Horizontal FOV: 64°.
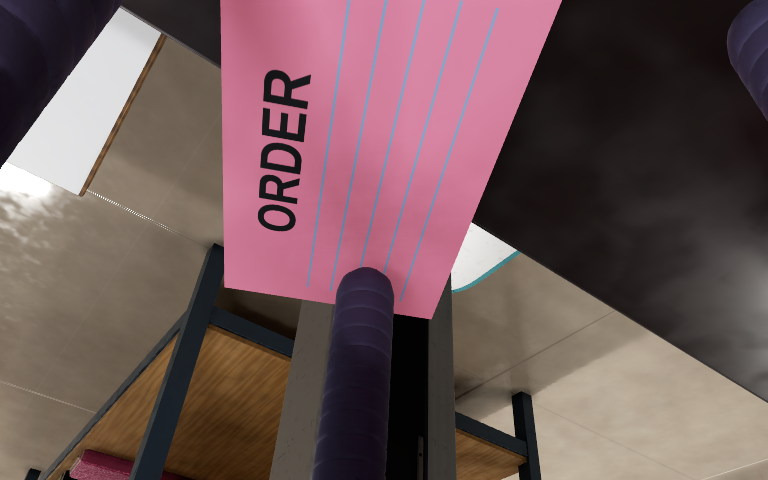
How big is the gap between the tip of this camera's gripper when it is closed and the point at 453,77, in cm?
1.9

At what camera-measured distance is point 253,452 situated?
79.06 inches

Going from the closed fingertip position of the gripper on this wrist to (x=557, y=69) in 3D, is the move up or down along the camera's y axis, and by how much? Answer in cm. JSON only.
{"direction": "up", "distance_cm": 2.7}

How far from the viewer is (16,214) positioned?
1608mm

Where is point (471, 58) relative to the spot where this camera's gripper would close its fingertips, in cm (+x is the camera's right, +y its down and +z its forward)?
(1.1, -1.0, 1.2)

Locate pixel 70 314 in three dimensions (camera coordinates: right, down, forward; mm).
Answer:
(-988, 235, 1929)

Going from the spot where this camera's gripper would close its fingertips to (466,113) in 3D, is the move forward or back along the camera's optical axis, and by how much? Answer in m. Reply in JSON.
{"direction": "forward", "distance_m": 0.023}

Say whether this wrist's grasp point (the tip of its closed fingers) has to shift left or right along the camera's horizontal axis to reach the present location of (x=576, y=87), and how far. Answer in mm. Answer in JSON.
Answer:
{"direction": "right", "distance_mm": 60}

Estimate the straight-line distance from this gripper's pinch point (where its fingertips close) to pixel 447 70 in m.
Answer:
0.018

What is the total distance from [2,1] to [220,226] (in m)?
1.591

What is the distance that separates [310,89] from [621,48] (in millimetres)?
117

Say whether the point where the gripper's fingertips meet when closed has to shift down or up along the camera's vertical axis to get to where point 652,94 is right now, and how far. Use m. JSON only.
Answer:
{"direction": "up", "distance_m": 0.020}

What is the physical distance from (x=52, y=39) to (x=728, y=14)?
209mm

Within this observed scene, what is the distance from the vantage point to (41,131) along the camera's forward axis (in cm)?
61.0

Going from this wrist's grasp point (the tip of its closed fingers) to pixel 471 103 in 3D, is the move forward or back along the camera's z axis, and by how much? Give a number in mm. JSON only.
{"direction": "forward", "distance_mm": 21}

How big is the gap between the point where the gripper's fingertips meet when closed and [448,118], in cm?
2.6

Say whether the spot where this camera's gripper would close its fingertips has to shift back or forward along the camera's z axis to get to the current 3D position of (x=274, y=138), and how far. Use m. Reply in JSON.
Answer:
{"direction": "forward", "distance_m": 0.033}

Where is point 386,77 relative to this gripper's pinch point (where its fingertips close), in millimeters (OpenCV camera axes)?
(-10, -7, 17)

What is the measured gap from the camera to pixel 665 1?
19.8 cm

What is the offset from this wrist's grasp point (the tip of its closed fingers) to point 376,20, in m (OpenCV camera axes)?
(-0.012, -0.018, 0.006)
